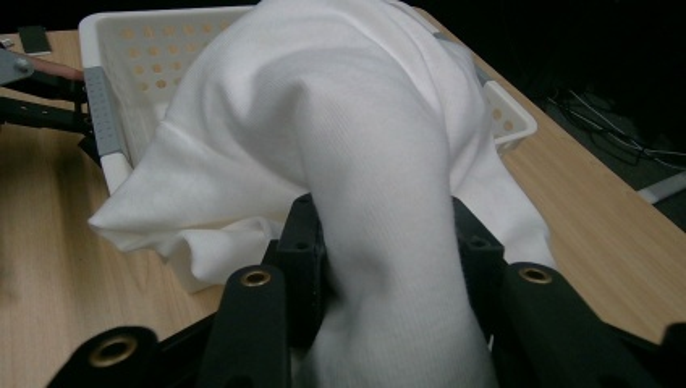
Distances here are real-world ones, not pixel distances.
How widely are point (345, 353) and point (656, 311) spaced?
357mm

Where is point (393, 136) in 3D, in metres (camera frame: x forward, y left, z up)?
(0.073, -0.011, 0.012)

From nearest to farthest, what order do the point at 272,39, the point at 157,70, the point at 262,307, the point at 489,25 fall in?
the point at 262,307
the point at 272,39
the point at 157,70
the point at 489,25

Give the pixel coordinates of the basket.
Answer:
[105,49]

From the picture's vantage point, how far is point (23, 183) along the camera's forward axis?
10.15 inches

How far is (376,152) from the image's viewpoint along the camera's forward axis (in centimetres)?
7.2

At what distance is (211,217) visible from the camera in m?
0.11

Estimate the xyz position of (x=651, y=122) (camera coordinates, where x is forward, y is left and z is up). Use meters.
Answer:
(1.729, -1.530, 0.355)

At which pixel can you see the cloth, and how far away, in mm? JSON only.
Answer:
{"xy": [356, 162], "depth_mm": 72}

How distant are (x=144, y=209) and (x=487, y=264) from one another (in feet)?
0.30

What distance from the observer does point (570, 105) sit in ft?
5.85

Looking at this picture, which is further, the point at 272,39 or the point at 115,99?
the point at 115,99

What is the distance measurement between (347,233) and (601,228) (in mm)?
369

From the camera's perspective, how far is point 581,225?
33.8 cm

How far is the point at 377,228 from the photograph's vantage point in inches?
2.68

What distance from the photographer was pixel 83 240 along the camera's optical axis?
0.789 feet

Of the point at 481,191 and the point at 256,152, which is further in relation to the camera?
the point at 481,191

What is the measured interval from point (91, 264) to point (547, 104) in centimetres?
198.9

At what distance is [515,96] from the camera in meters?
0.46
